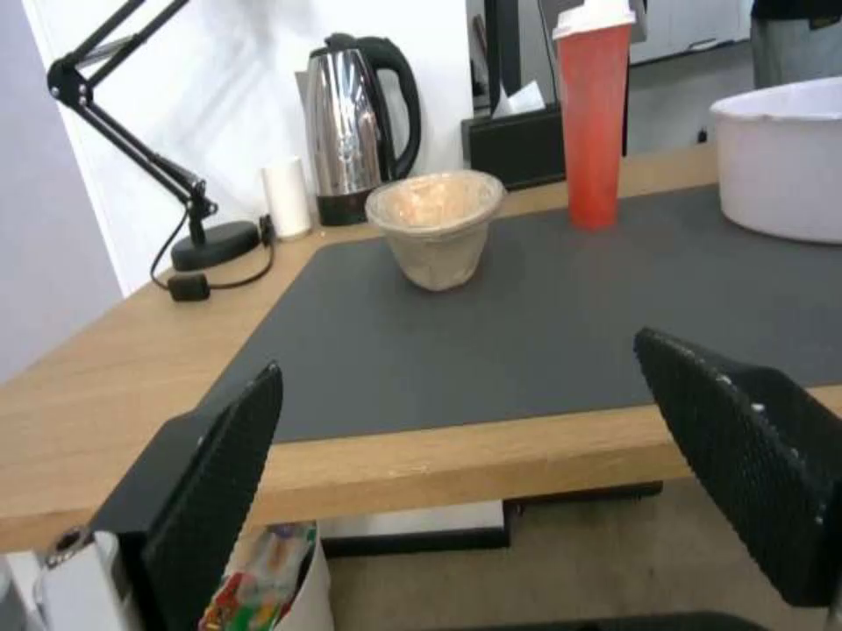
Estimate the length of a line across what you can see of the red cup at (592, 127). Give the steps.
Real span ≈ 6.5 cm
Opposite edges: (563, 127), (622, 127)
Span in pixels = 622 - 563 = 59 px
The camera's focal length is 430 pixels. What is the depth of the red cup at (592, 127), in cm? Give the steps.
Distance = focal length · real span / span in pixels = 430 · 6.5 / 59 = 47.4 cm
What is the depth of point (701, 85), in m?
2.781
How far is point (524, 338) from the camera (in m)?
0.361
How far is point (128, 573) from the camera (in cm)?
6.6
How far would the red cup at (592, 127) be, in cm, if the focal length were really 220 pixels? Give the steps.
Distance = focal length · real span / span in pixels = 220 · 6.5 / 59 = 24.2 cm
